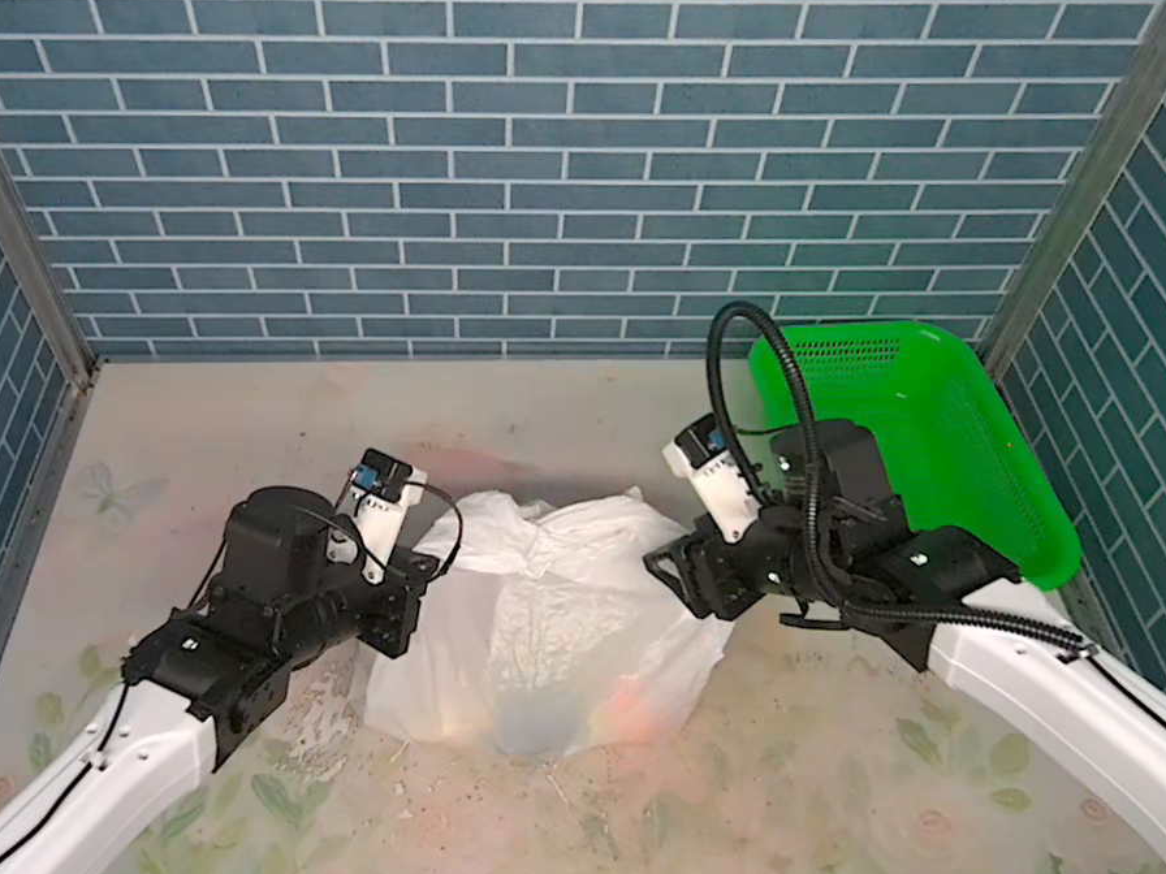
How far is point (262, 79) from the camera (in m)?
0.980
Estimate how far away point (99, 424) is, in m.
1.196
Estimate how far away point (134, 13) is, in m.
0.928
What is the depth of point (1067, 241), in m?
1.110
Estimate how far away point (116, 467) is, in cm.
112.6
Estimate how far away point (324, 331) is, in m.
1.254
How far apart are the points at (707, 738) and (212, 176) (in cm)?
79.5
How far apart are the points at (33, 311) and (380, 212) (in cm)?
45.3
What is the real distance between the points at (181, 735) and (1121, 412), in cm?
100.1
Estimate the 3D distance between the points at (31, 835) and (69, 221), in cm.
83.8
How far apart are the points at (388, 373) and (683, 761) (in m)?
0.593
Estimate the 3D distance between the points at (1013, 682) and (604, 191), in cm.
71.7
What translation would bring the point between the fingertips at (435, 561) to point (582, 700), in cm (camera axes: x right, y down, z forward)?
13.0, 13.4, 6.4
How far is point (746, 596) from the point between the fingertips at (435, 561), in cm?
25.5
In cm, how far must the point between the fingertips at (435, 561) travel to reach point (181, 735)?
30.7
